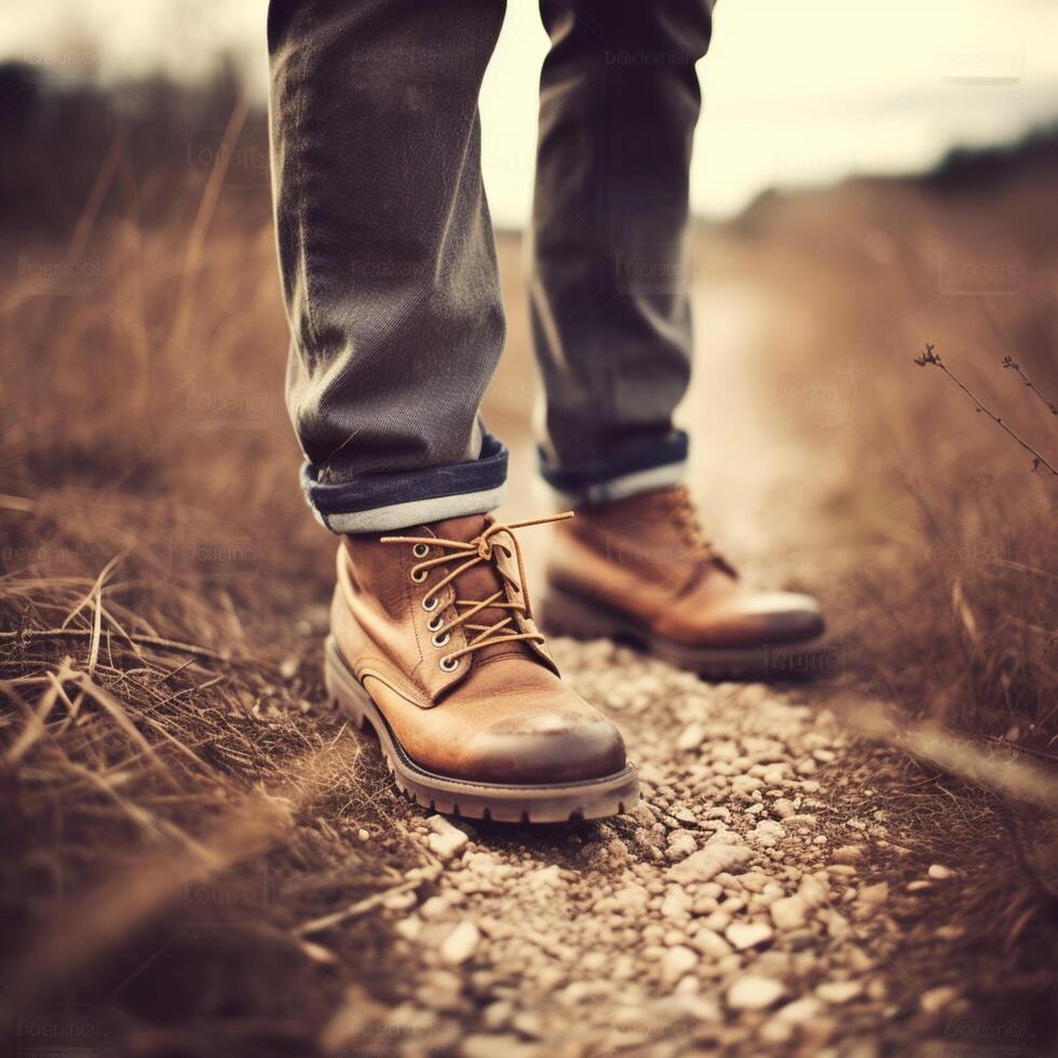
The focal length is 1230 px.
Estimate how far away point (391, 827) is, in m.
0.84
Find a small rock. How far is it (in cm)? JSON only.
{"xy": [708, 863], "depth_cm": 83.1}
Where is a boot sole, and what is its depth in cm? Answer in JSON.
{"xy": [473, 791], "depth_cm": 82.7}
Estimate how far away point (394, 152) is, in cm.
83.4
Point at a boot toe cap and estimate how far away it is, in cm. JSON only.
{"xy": [544, 750], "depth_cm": 81.4}
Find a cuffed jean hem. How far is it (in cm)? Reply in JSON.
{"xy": [409, 494], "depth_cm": 89.1}
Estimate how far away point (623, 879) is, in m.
0.81
